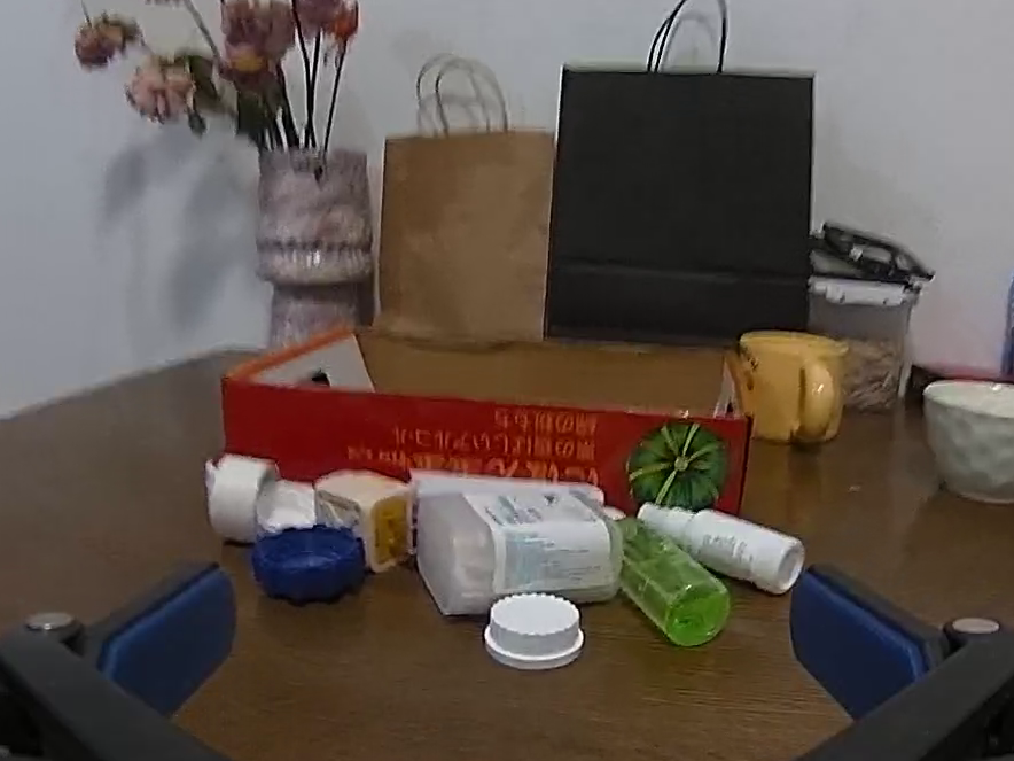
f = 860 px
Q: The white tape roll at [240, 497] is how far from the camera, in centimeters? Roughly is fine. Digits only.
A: 43
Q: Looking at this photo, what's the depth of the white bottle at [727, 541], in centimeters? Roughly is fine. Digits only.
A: 42
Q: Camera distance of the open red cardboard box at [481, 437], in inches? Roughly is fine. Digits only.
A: 20
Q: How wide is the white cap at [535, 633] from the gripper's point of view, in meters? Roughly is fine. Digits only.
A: 0.04
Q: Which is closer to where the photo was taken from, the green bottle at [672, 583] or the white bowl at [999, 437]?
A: green bottle
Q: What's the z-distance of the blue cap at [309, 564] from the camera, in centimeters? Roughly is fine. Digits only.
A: 38
